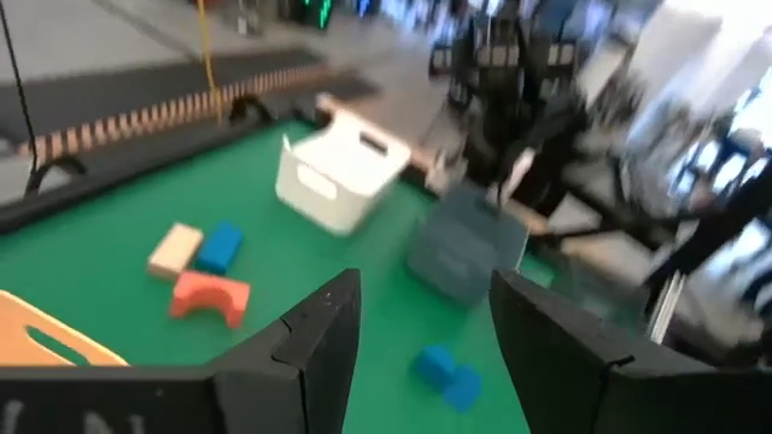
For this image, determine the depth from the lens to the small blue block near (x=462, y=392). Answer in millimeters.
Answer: I'd estimate 398 mm.
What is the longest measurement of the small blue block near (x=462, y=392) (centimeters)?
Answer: I'd say 4 cm.
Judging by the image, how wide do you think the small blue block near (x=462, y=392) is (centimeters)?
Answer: Around 3 cm, I'd say.
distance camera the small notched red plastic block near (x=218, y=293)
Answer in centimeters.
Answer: The depth is 35 cm.
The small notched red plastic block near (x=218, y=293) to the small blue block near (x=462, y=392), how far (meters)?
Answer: I get 0.26 m.
